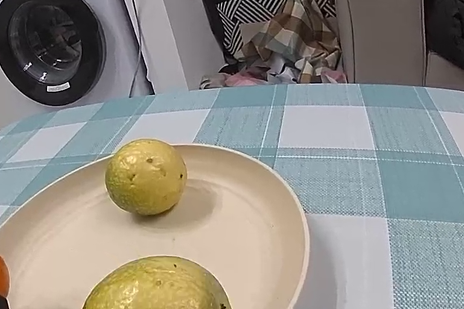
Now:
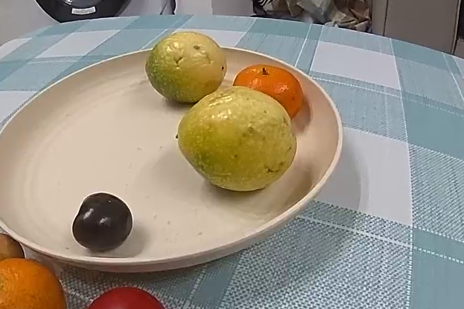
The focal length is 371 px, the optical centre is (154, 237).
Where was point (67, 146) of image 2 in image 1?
[39, 275]
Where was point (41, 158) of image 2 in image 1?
[15, 291]
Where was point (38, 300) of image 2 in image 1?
out of view
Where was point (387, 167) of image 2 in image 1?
[364, 255]
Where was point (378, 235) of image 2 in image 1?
out of view
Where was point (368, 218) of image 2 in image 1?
out of view
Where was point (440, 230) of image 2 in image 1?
out of view
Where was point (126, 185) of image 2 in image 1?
out of view
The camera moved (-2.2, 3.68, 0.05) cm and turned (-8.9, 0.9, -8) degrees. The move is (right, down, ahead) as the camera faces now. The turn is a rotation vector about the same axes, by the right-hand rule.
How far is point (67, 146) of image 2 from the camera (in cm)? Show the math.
In image 1: (39, 275)
Lens distortion: too large to triangulate
Estimated depth ≈ 22.8 cm
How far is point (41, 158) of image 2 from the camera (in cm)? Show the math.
In image 1: (15, 291)
Lens distortion: too large to triangulate
Estimated depth ≈ 22.3 cm
